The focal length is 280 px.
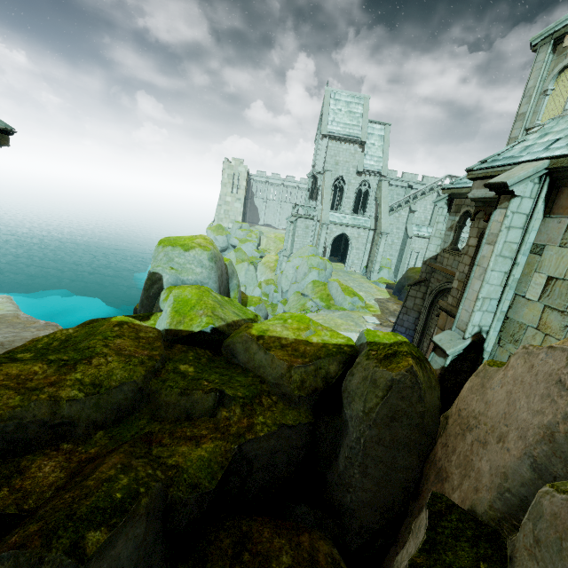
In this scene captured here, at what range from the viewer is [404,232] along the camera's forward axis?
3784 cm

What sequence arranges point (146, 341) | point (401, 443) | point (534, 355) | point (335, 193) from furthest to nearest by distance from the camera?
point (335, 193)
point (146, 341)
point (401, 443)
point (534, 355)

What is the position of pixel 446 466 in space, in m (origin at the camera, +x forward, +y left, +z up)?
(4.11, -2.36, -2.64)

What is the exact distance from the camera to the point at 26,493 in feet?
10.5

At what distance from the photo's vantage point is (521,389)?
327 centimetres

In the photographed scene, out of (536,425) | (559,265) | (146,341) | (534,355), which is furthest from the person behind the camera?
(559,265)

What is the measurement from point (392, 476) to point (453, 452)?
0.96 m

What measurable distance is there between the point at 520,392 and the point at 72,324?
36665mm

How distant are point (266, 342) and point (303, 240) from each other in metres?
32.4

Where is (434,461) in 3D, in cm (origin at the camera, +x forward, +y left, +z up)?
(459, -243, -287)

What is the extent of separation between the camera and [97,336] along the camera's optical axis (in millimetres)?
5199

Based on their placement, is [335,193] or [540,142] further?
[335,193]

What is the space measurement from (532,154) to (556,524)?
25.4 feet

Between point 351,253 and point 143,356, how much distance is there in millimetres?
34172

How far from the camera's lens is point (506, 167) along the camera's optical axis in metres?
7.34

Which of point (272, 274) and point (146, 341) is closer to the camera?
point (146, 341)

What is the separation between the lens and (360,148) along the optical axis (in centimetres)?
3422

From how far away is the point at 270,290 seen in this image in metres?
36.0

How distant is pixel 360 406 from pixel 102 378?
4.05 meters

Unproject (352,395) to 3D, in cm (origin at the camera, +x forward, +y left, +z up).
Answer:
(478, -116, -187)

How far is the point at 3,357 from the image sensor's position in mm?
4906

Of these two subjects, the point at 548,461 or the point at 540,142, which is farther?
the point at 540,142

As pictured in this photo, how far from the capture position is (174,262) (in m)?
9.73
